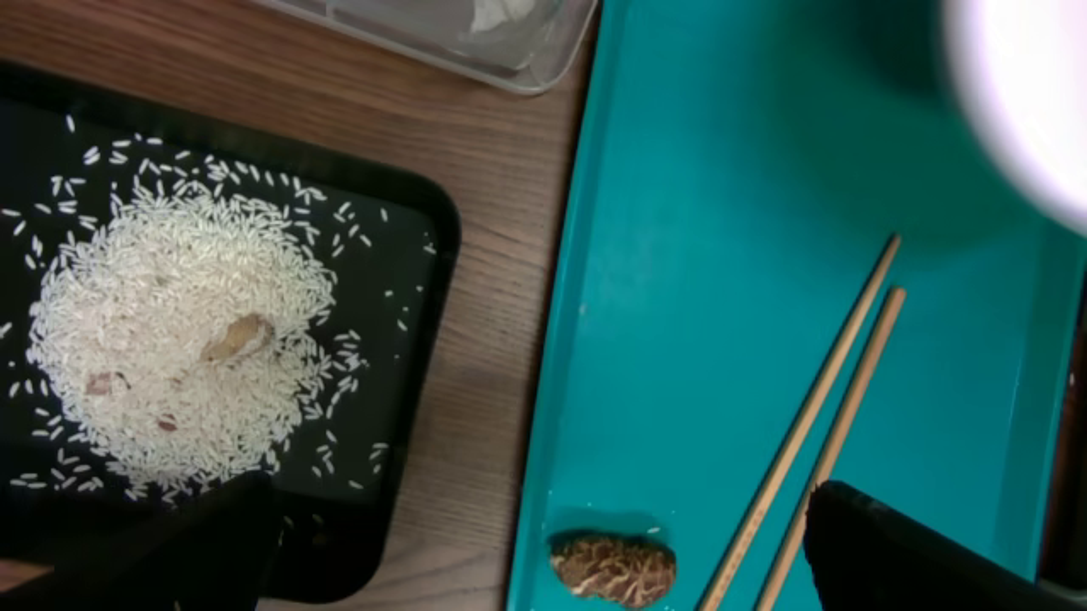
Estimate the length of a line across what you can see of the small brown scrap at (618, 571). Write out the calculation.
Real span ≈ 6.2 cm
Edges: (551, 564), (675, 577)
Span in pixels = √((675 − 551)² + (577 − 564)²) = 125 px
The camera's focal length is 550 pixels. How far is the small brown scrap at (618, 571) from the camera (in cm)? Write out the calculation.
Depth = focal length × real span ÷ span in pixels = 550 × 6.2 ÷ 125 = 27.3 cm
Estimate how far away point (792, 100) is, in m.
0.30
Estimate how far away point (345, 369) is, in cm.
26.3
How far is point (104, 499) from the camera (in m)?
0.25
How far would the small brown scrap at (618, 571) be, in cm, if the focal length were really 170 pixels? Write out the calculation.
Depth = focal length × real span ÷ span in pixels = 170 × 6.2 ÷ 125 = 8.4 cm
